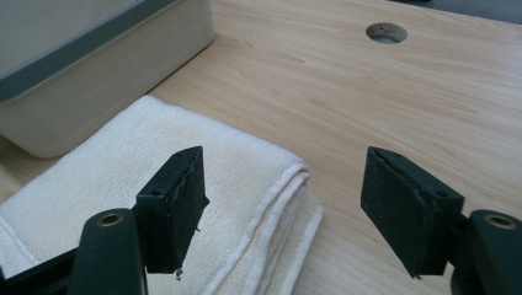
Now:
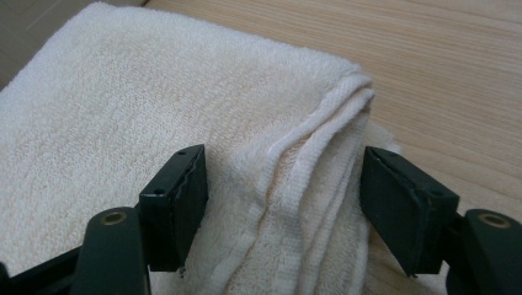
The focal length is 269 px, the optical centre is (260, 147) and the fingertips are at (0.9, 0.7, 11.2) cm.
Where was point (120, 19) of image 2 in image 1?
[168, 113]
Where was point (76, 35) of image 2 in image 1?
[139, 119]
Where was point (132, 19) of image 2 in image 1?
[176, 114]
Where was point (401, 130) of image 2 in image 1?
[326, 198]
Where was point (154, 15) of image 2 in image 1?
[190, 114]
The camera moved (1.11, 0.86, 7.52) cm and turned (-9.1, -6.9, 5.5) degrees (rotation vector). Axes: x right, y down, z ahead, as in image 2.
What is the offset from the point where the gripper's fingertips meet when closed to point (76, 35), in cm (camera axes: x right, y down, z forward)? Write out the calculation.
Match in image 1: (139, 119)
Lens distortion: small
Corrected for the turn = (139, 119) rotated by (9.1, 6.9, -5.5) degrees = (170, 87)
Shift in x = 170 − 76 = 94 px
Pixels from centre = 170 − 260 = -90 px
Depth = (focal length × move right − pixels from centre × move ahead) ÷ shift = (269 × 1.11 − (-90) × 7.52) ÷ 94 = (298.59 − (-676.8)) ÷ 94 = 975.39 ÷ 94 = 10.4 cm
Right of the camera = (x − centre x) × depth ÷ focal length = (76 − 260) × 10.4 ÷ 269 = -7.1 cm
Down from the camera = (y − centre y) × depth ÷ focal length = (35 − 147) × 10.4 ÷ 269 = -4.3 cm
Offset = (right, down, depth) − fingertips = (-7.1, -4.3, 10.4) − (0.9, 0.7, 11.2) = (-8.0, -5.0, -0.8) cm
Would the fingertips close on that exact spot? no
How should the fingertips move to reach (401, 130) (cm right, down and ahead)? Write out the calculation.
Match in image 1: (326, 198)
Lens distortion: small
Corrected for the turn = (326, 198) rotated by (9.1, 6.9, -5.5) degrees = (363, 148)
Shift in x = 363 − 401 = -38 px
Pixels from centre = 363 − 260 = 103 px
Depth = (focal length × move right − pixels from centre × move ahead) ÷ shift = (269 × 1.11 − 103 × 7.52) ÷ (-38) = (298.59 − 774.56) ÷ (-38) = -475.97 ÷ (-38) = 12.5 cm
Right of the camera = (x − centre x) × depth ÷ focal length = (401 − 260) × 12.5 ÷ 269 = 6.6 cm
Down from the camera = (y − centre y) × depth ÷ focal length = (130 − 147) × 12.5 ÷ 269 = -0.8 cm
Offset = (right, down, depth) − fingertips = (6.6, -0.8, 12.5) − (0.9, 0.7, 11.2) = (5.7, -1.5, 1.3) cm
Would the fingertips close on that exact spot? no
